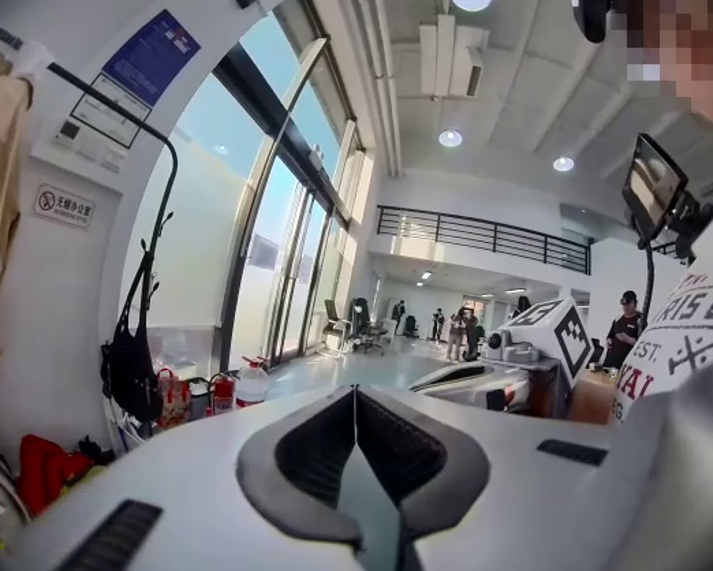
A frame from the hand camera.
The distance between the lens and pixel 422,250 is 4.96 m.
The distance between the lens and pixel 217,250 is 1.46 m.
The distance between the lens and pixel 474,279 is 5.36 m.
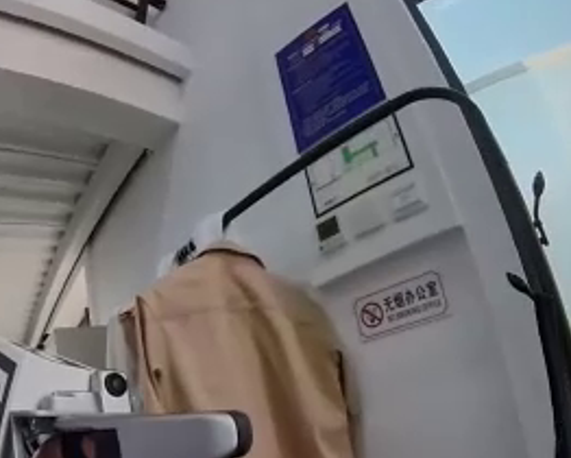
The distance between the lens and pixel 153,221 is 1.68 m.
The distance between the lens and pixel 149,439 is 0.14 m.
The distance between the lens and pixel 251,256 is 0.90 m.
